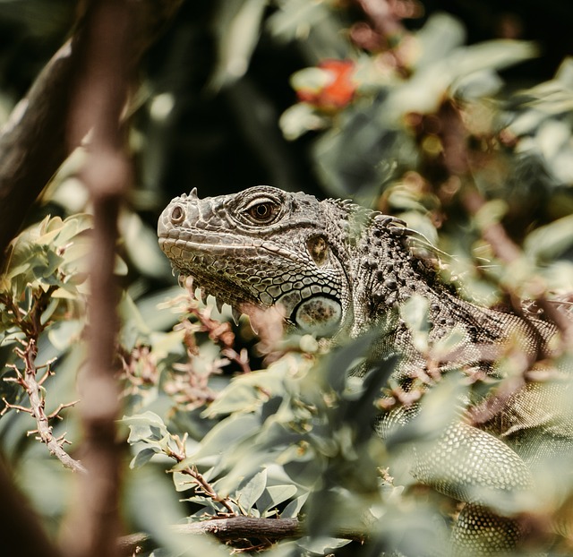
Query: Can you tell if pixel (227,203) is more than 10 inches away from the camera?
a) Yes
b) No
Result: a) Yes
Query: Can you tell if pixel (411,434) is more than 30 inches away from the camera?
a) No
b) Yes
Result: a) No
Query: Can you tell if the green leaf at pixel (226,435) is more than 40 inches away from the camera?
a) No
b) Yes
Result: a) No
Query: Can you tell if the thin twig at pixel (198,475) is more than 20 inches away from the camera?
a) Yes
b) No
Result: b) No
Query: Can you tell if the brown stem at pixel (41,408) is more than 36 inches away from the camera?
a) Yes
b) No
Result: b) No
